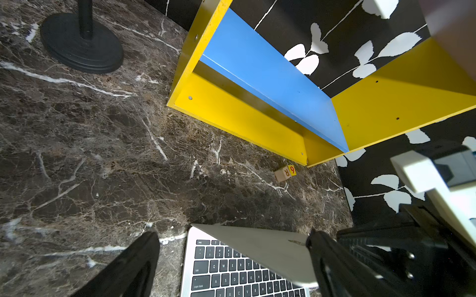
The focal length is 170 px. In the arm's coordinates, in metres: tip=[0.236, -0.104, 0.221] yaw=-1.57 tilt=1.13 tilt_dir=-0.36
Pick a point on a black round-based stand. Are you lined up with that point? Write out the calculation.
Black round-based stand: pixel (80, 42)
Going straight down, the gripper lands at: (146, 246)
Gap right in the image ≈ -0.176 m
Gap up in the image ≈ 0.271 m
Image right, in the arm's axes = (cos(yaw), sin(yaw)) = (cos(-1.57), sin(-1.57)) = (0.001, -1.000)
Image up, in the arm's axes = (-sin(yaw), cos(yaw)) = (1.000, 0.001)
Move = gap right × image right + gap up × image up = -0.176 × (0.001, -1.000) + 0.271 × (1.000, 0.001) = (0.271, 0.176) m
Target = tip + move = (0.236, -0.104) + (0.271, 0.176) = (0.507, 0.072) m
Distance to move = √(0.271² + 0.176²) = 0.323 m
Lined up (within 0.02 m)? 0.323 ≥ 0.02, so no
